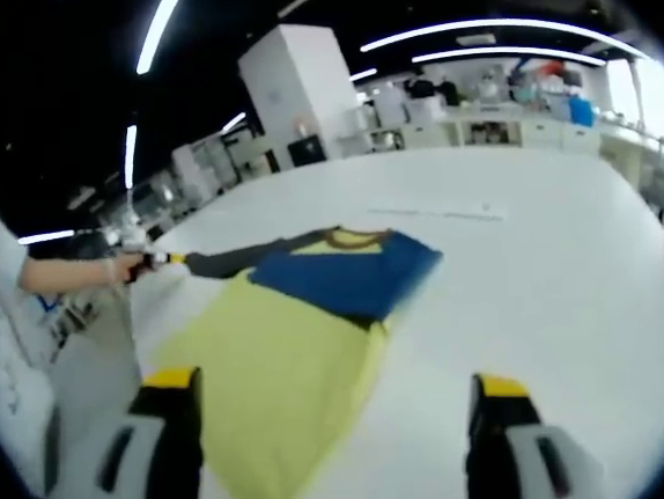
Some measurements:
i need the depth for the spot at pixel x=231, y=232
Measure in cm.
78.7 cm
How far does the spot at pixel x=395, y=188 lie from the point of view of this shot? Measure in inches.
24.7 in
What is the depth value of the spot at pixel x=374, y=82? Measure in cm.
513.3 cm
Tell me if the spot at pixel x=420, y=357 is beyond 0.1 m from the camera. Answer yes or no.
yes
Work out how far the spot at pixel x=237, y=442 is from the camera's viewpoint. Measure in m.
0.175 m
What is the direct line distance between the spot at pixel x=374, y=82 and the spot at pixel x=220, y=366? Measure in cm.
672.8 cm
